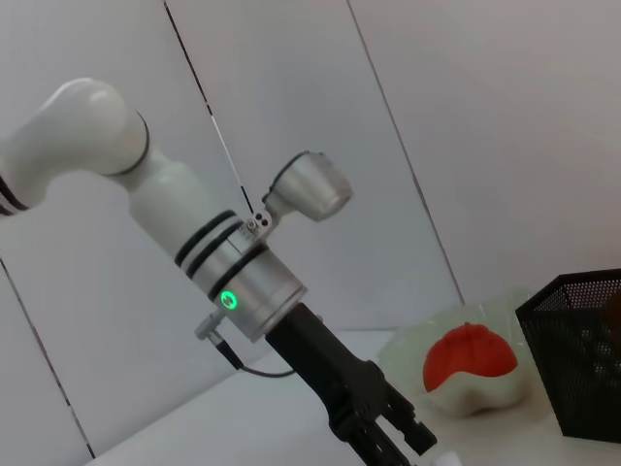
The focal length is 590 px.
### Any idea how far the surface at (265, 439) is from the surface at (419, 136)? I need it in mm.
401mm

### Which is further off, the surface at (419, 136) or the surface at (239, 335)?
The surface at (239, 335)

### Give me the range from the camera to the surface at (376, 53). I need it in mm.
711mm

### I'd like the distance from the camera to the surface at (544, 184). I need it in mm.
609mm

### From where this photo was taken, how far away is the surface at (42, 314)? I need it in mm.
884mm

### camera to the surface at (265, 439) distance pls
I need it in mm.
688mm

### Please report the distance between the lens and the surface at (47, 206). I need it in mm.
894mm

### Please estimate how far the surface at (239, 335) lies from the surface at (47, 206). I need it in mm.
373mm

